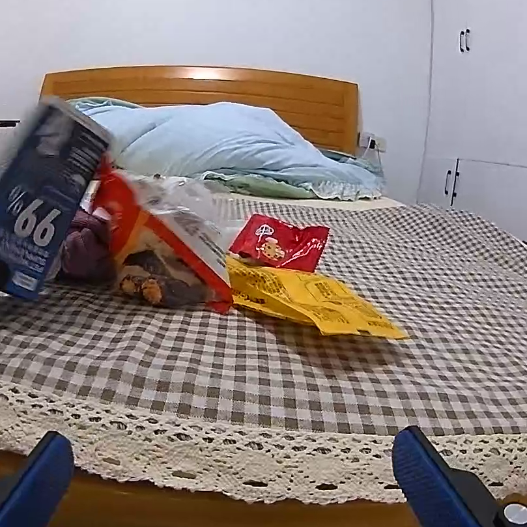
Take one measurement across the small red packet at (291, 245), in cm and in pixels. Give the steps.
True span ≈ 8.7 cm
Opposite edges: (236, 235), (324, 251)
Apparent span = √((324 - 236)² + (251 - 235)²) = 89 px
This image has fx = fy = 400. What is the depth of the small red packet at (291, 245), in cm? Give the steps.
Distance from the camera = focal length × true span / apparent span = 400 × 8.7 / 89 = 39.1 cm
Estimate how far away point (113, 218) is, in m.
0.28
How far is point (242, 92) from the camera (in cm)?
185.7
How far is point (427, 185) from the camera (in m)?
1.95
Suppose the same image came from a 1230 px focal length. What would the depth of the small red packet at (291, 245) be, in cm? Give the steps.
Distance from the camera = focal length × true span / apparent span = 1230 × 8.7 / 89 = 120.2 cm
